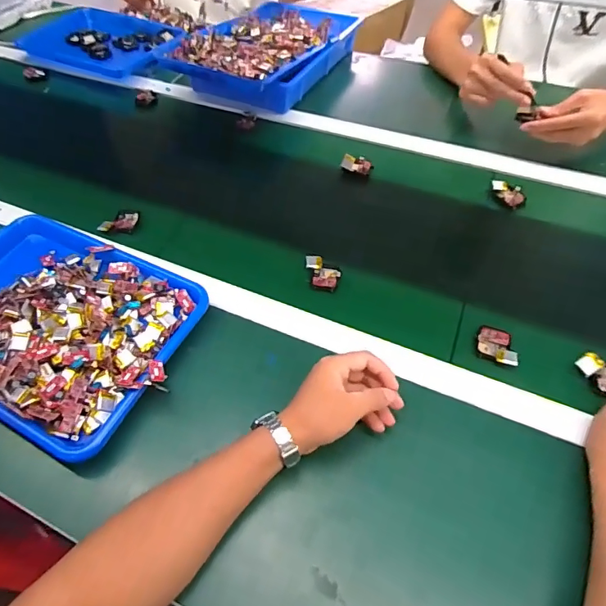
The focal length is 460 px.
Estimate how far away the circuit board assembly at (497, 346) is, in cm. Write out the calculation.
Edges: (477, 352), (516, 353)
Real size ≈ 4.7 cm
Size in pixels = √((516 − 477)² + (353 − 352)²) = 39 px
Distance = focal length × real size ÷ size in pixels = 460 × 4.7 ÷ 39 = 55.4 cm
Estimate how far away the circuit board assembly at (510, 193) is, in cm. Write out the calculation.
Edges: (490, 189), (525, 202)
Real size ≈ 5.9 cm
Size in pixels = √((525 − 490)² + (202 − 189)²) = 37 px
Distance = focal length × real size ÷ size in pixels = 460 × 5.9 ÷ 37 = 73.4 cm
